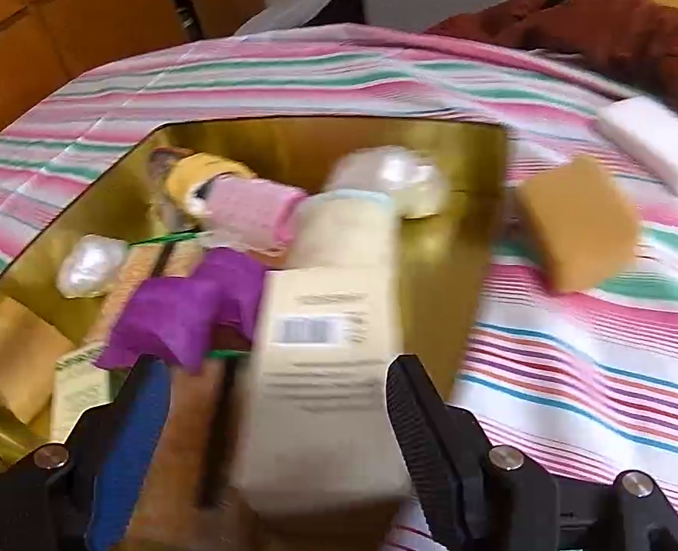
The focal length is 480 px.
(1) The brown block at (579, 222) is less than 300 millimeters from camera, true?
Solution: yes
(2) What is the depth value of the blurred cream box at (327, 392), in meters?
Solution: About 0.156 meters from the camera.
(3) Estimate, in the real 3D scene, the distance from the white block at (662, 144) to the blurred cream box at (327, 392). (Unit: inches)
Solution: Somewhere around 11.0 inches.
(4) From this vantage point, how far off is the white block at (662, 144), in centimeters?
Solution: Approximately 26.2 centimeters.
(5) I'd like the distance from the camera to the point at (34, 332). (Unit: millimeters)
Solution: Depth: 238 millimeters.
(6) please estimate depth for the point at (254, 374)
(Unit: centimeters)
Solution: 16.4 centimeters from the camera.
